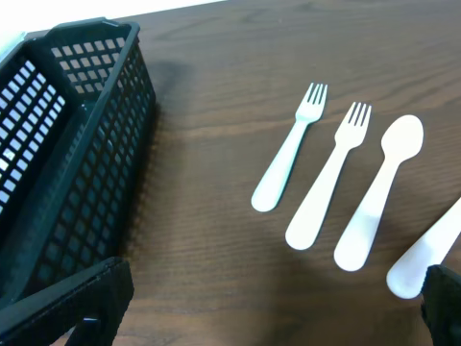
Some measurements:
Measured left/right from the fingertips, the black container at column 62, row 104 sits 244 millimeters to the left.
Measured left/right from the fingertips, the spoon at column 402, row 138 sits 116 millimeters to the right.
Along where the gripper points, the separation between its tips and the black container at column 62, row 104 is 280 millimeters.
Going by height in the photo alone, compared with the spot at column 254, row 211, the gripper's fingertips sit lower.
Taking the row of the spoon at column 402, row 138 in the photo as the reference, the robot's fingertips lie below it.
